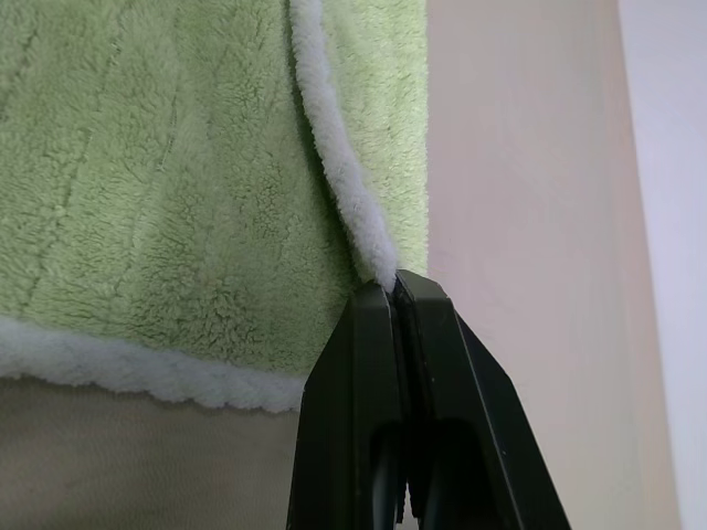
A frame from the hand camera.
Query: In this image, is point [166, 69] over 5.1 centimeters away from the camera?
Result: Yes
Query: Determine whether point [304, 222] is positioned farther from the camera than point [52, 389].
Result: Yes
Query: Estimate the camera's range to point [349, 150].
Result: The estimated depth of point [349, 150] from the camera is 9.8 centimeters.
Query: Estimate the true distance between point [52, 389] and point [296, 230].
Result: The straight-line distance between point [52, 389] and point [296, 230] is 5.2 centimeters.
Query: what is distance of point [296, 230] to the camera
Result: Along the camera's viewing axis, point [296, 230] is 9.5 centimeters out.
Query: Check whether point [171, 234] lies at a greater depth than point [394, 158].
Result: No
